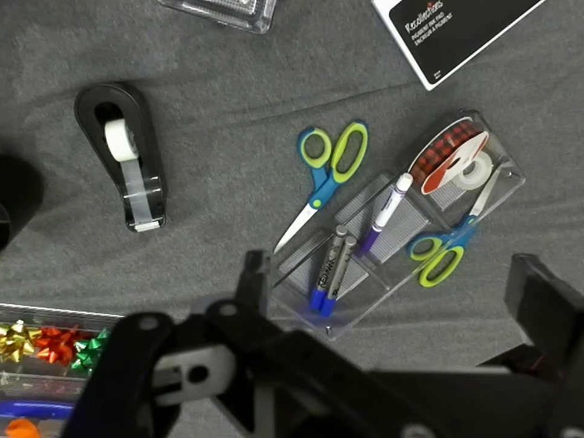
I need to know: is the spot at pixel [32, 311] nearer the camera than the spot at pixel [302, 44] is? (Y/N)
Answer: N
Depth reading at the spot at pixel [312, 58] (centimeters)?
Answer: 51 cm
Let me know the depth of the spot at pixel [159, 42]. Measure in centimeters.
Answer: 48 cm
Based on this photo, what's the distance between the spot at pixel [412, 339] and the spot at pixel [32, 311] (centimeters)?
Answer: 55 cm
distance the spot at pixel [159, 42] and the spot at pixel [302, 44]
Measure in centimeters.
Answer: 15 cm
